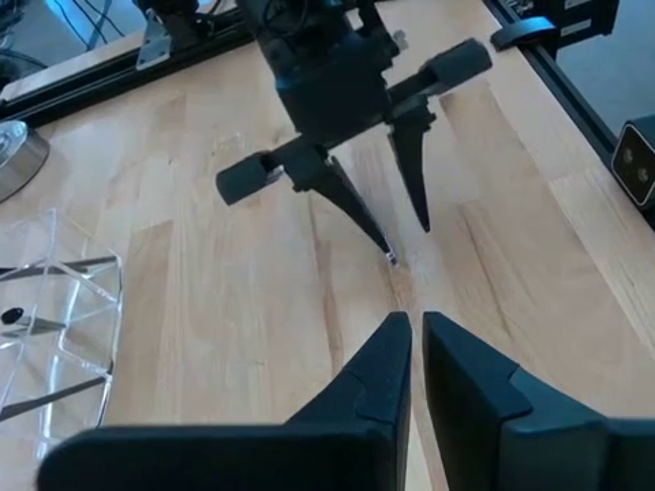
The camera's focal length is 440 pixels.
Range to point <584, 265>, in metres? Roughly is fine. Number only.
0.27
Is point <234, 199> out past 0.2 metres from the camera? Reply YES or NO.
YES
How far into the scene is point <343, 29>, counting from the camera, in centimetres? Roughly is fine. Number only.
25
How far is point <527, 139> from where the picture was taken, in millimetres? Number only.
351
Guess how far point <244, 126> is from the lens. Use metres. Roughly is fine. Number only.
0.50
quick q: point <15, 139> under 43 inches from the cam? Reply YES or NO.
YES
